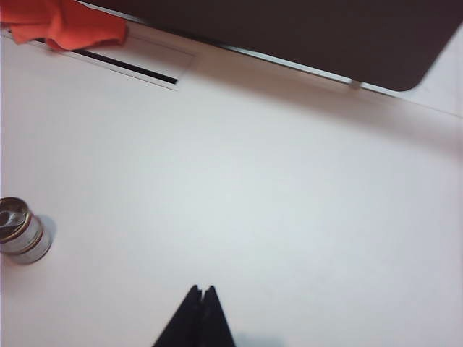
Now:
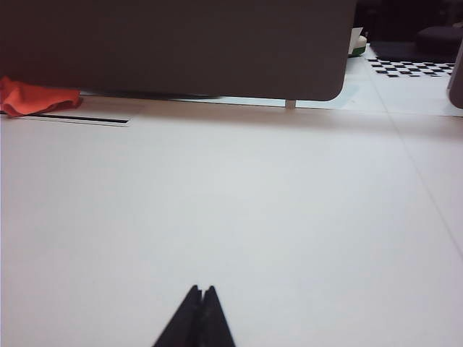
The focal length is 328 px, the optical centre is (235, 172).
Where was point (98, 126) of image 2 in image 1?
[146, 83]
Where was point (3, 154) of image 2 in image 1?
[55, 115]
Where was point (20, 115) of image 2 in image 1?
[62, 50]
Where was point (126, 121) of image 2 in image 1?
[175, 81]
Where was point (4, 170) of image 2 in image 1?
[59, 142]
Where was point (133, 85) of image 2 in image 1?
[184, 26]
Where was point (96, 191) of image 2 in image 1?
[150, 192]
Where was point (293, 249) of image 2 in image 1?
[325, 304]
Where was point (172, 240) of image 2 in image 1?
[219, 272]
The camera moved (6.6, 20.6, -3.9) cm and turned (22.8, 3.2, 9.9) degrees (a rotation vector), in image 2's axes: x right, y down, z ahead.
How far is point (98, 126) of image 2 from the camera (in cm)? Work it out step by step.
Match in image 1: (146, 83)
Lens distortion: small
Without the rotation = (146, 83) rotated by (-22.8, -3.2, -9.9) degrees = (125, 233)
Parallax in y = 233 − 126 = 107 px
Pixels from centre = 233 − 172 = 61 px
Depth = (focal length × move down − pixels from centre × move ahead) / parallax = (328 × 20.6 − 61 × (-3.9)) / 107 = (6756.8 − (-237.9)) / 107 = 6994.7 / 107 = 65.4 cm
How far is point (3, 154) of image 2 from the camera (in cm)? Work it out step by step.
Match in image 1: (55, 115)
Lens distortion: small
Without the rotation = (55, 115) rotated by (-22.8, -3.2, -9.9) degrees = (28, 283)
Parallax in y = 283 − 154 = 129 px
Pixels from centre = 283 − 172 = 111 px
Depth = (focal length × move down − pixels from centre × move ahead) / parallax = (328 × 20.6 − 111 × (-3.9)) / 129 = (6756.8 − (-432.9)) / 129 = 7189.7 / 129 = 55.7 cm
